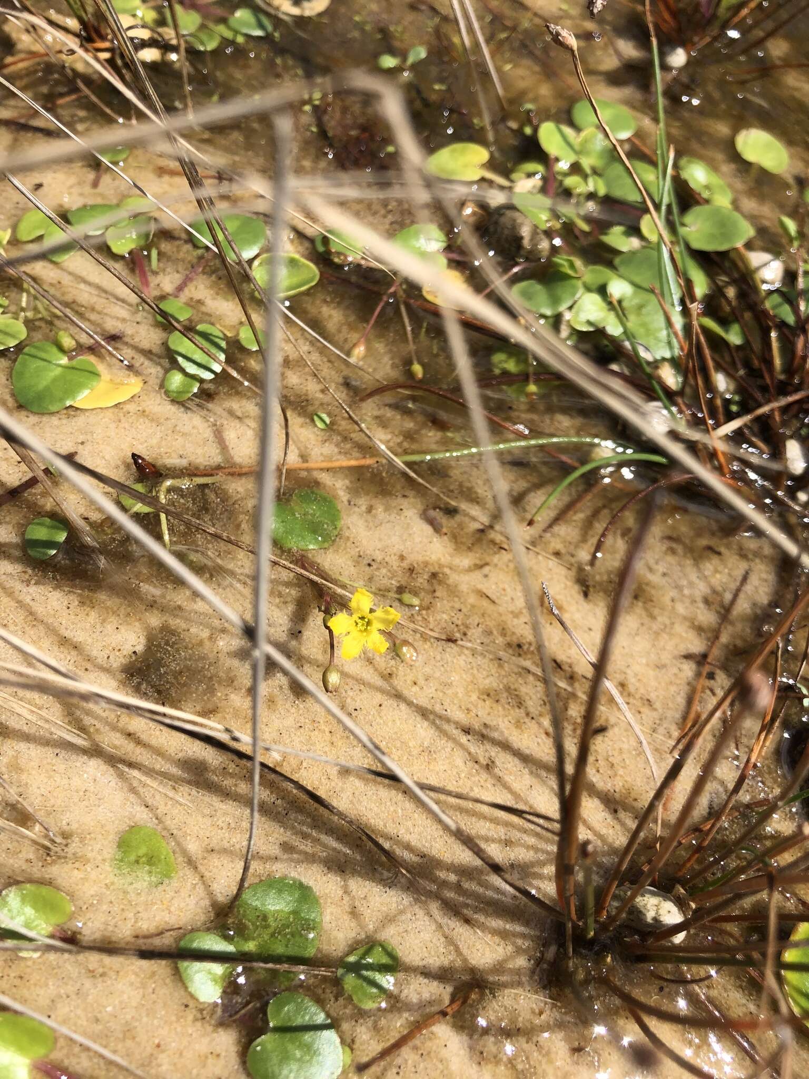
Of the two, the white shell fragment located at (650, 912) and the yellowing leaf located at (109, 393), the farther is the yellowing leaf.
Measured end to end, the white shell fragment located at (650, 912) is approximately 1 centimetre.
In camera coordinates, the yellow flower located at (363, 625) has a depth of 16 centimetres.
